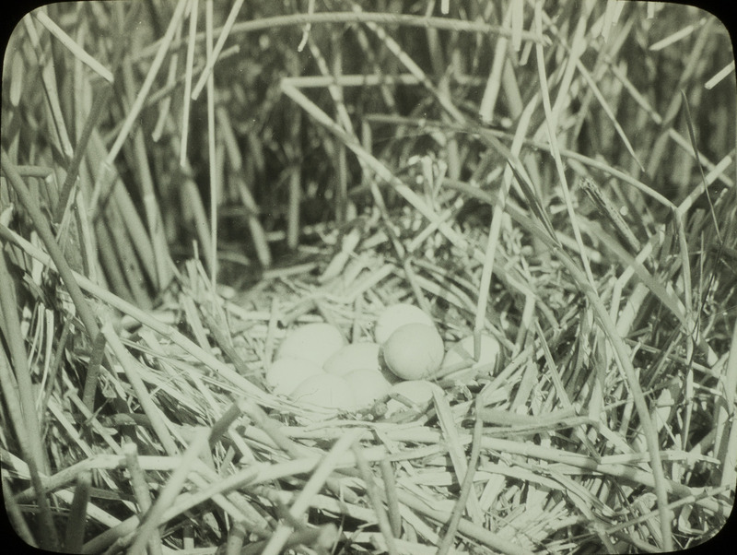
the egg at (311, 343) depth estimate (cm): 74.8
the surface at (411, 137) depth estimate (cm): 85.5
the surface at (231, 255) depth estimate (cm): 89.1
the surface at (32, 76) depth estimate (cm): 66.8
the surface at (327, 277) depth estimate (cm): 85.5
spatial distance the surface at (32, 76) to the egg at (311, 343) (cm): 30.9
